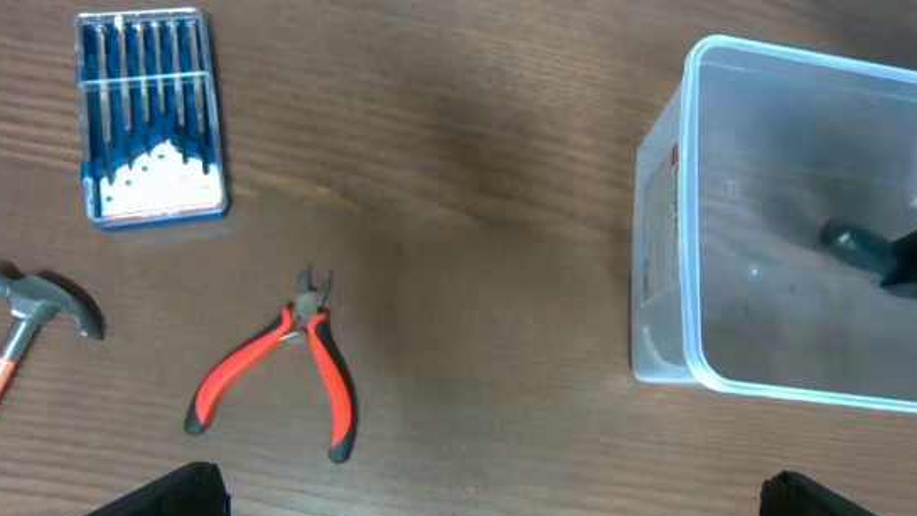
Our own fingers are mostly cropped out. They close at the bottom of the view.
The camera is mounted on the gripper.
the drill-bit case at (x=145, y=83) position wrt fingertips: Left by 20.8 centimetres, up by 4.8 centimetres, forward by 27.4 centimetres
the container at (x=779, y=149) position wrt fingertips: Right by 19.1 centimetres, up by 0.4 centimetres, forward by 30.7 centimetres
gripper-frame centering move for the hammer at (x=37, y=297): Left by 24.0 centimetres, down by 5.0 centimetres
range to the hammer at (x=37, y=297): 28.4 centimetres
